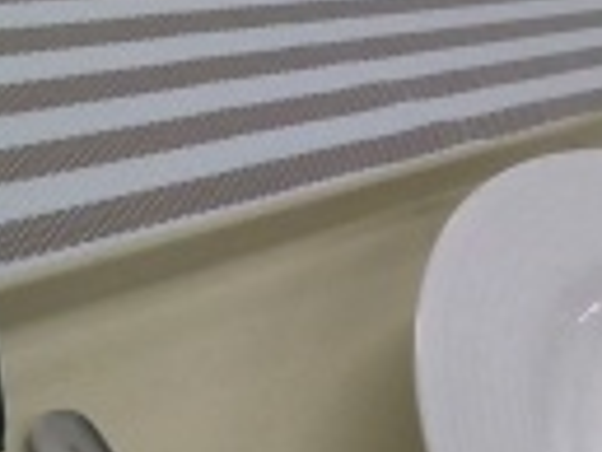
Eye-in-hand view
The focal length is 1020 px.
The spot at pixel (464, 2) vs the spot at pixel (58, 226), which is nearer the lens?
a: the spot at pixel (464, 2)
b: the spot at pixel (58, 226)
b

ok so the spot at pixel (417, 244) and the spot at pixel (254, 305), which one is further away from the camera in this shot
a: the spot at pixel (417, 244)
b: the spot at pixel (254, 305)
a

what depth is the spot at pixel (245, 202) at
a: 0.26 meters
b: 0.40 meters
a

